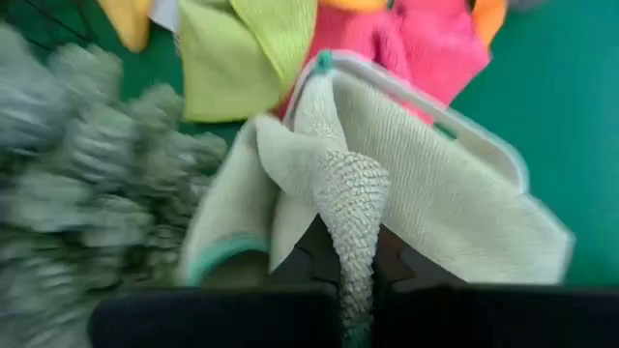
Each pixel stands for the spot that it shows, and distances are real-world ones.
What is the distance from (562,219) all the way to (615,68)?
0.15 metres

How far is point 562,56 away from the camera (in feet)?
0.92

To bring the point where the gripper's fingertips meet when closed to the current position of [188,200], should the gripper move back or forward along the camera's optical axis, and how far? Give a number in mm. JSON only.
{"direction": "forward", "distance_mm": 27}

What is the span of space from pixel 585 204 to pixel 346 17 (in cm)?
25.5

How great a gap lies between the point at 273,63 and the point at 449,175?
0.13 meters

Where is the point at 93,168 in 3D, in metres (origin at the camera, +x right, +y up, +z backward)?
(-0.075, 0.002, -0.107)

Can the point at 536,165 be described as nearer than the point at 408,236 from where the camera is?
No

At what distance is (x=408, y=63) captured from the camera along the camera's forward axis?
22.5cm

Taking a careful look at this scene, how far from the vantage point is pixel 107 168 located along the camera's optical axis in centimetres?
10.9

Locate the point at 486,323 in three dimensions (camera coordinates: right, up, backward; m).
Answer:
(0.020, -0.017, -0.034)

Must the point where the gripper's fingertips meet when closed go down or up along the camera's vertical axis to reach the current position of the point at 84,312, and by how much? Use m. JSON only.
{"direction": "down", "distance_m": 0.029}

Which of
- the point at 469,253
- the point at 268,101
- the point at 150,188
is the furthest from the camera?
the point at 268,101

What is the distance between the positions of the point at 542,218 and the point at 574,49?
0.23 meters

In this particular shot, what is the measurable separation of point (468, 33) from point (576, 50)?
0.13 meters

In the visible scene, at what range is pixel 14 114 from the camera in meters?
0.10

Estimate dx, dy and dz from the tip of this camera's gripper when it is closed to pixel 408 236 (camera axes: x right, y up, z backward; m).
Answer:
(0.040, -0.013, -0.050)

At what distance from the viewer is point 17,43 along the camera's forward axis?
0.12m

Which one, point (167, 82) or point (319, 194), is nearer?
point (319, 194)

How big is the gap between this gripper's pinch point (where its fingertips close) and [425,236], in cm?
7.1

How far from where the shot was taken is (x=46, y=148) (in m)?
0.11

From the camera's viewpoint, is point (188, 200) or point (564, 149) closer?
point (188, 200)

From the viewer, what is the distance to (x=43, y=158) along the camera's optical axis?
0.11m

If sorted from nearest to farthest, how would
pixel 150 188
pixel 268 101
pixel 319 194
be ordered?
pixel 319 194
pixel 150 188
pixel 268 101

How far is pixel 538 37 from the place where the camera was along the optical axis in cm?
28.2

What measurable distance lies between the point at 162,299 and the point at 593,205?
0.35 m

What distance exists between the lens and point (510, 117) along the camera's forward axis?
0.27 metres

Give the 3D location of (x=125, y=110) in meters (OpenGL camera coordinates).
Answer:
(-0.074, 0.025, -0.125)
